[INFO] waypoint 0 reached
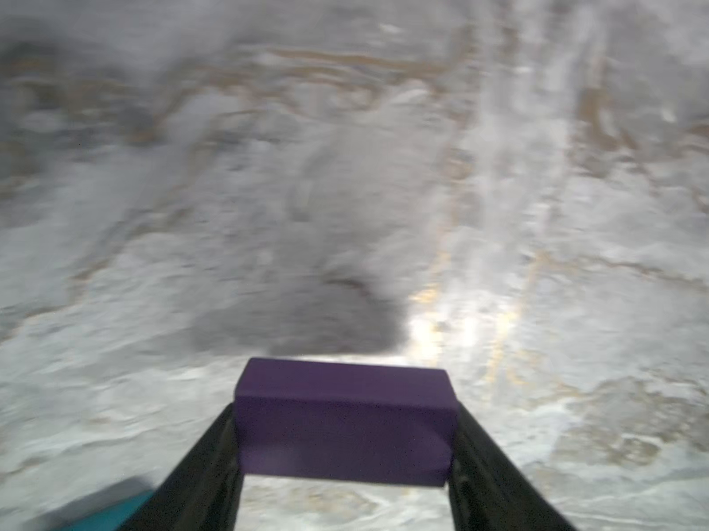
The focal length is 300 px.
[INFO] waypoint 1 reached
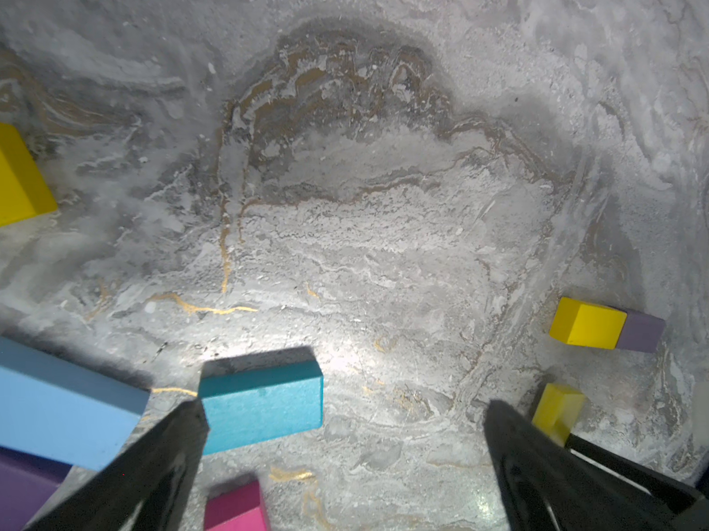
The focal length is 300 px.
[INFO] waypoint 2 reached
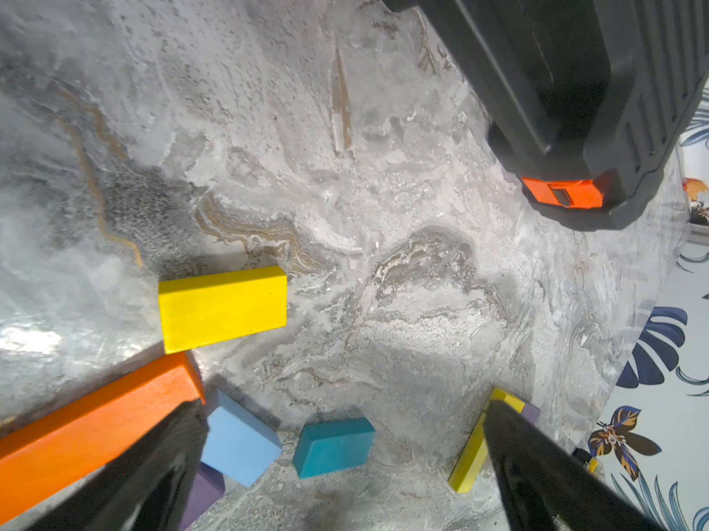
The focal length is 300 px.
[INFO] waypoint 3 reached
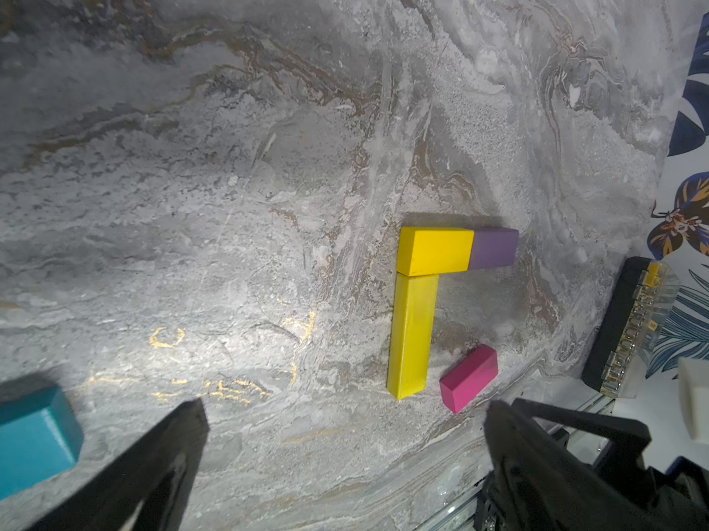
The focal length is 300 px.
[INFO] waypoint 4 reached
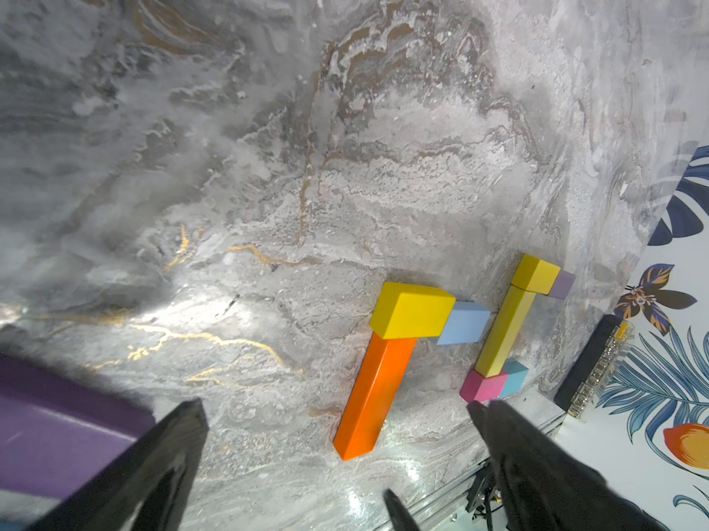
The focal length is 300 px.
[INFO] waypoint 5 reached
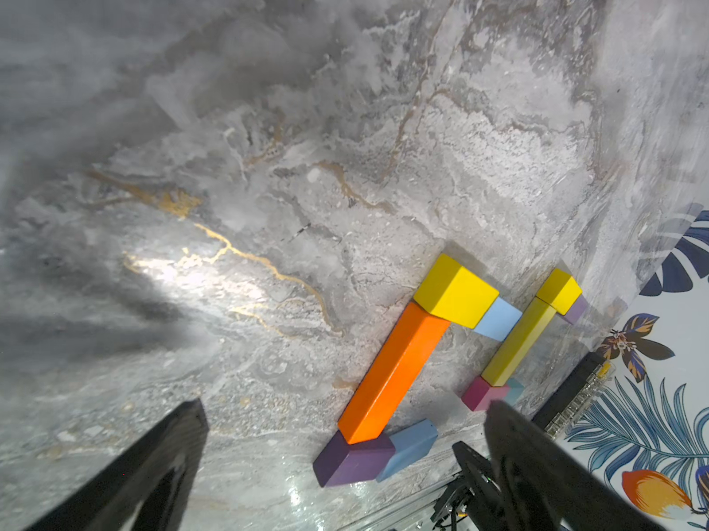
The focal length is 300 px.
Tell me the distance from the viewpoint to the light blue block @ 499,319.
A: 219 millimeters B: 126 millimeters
A
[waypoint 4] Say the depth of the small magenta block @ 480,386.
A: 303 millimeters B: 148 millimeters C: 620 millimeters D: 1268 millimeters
A
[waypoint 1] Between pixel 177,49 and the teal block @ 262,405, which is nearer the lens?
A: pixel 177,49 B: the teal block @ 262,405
A
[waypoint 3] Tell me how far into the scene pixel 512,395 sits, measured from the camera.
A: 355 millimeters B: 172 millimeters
A
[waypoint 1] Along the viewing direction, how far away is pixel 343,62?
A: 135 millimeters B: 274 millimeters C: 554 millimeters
A
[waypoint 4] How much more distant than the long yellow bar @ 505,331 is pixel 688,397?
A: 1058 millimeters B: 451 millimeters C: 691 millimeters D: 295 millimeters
D
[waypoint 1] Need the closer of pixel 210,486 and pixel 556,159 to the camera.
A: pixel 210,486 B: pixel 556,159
A
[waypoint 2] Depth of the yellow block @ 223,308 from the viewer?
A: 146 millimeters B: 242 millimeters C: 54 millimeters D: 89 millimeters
A
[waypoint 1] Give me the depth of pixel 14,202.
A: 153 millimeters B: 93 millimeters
B
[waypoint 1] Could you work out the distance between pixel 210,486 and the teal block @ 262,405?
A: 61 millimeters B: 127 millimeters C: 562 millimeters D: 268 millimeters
A
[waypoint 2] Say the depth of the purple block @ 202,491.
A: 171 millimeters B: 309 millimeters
A
